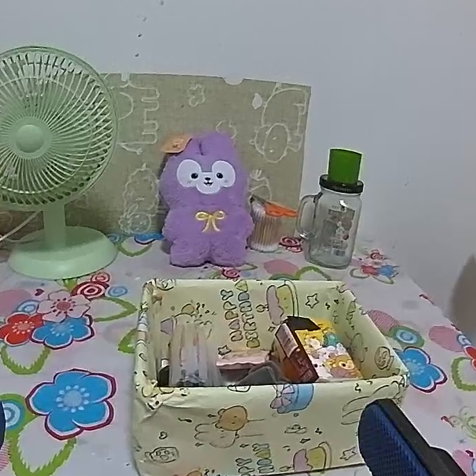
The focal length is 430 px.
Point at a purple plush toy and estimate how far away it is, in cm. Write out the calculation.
Position in the image: (203, 181)
Edges: (166, 204), (248, 197)
Apparent span = √((248 − 166)² + (204 − 197)²) = 82 px
True span ≈ 12.8 cm
Depth = focal length × true span / apparent span = 430 × 12.8 / 82 = 67.1 cm
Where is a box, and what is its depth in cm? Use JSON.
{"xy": [188, 431], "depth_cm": 27.0}
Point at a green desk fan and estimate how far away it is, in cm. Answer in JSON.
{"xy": [34, 121], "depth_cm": 45.9}
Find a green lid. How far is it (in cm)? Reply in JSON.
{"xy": [342, 159], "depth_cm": 59.8}
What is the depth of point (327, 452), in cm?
28.9
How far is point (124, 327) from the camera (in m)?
0.494
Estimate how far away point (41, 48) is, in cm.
43.5
